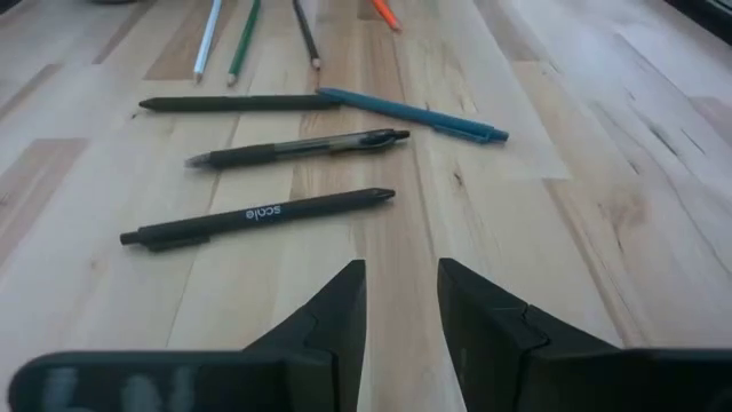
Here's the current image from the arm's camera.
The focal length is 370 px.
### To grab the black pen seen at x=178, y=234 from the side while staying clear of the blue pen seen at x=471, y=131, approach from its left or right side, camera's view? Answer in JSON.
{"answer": "left"}

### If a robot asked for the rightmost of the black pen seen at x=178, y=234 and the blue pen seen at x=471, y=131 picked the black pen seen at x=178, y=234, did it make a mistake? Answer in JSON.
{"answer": "yes"}

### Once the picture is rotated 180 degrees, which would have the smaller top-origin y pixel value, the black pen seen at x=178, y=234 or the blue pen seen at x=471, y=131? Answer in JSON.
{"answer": "the black pen"}

